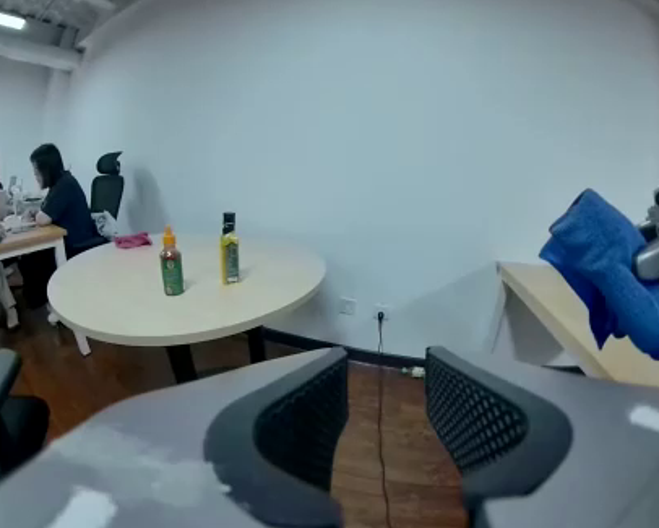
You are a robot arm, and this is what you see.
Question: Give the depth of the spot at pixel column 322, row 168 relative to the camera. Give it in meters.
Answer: 1.18

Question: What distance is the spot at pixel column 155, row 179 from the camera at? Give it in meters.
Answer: 1.60

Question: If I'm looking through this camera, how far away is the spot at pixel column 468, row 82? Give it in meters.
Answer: 0.81

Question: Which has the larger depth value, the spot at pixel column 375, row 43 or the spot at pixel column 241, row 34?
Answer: spot at pixel column 241, row 34

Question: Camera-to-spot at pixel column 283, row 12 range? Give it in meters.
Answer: 0.96

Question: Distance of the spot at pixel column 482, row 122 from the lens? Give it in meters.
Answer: 0.86

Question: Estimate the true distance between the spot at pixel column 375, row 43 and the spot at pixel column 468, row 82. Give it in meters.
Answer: 0.50

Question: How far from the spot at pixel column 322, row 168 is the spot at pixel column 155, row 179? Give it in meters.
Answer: 1.34

